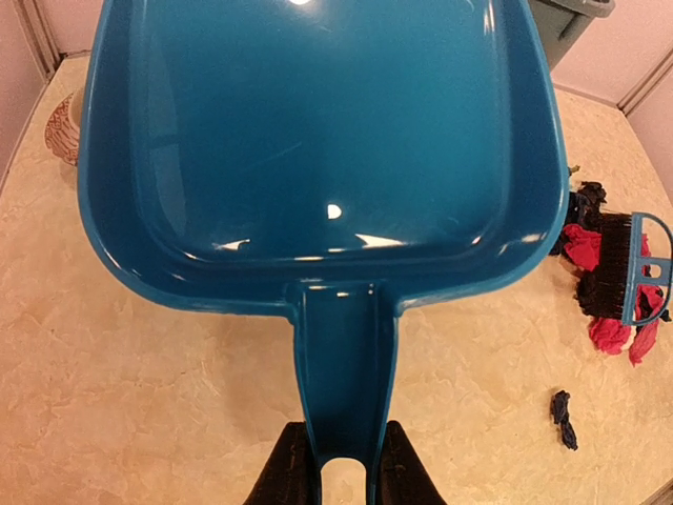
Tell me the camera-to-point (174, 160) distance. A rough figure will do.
9 cm, roughly.

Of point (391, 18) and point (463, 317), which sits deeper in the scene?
Point (463, 317).

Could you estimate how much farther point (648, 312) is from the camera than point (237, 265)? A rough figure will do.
27 cm more distance.

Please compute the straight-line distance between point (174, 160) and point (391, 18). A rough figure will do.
They're about 7 cm apart.

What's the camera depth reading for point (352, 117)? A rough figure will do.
Looks like 9 cm.

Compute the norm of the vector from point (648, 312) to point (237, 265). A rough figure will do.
Around 51 cm, point to point.

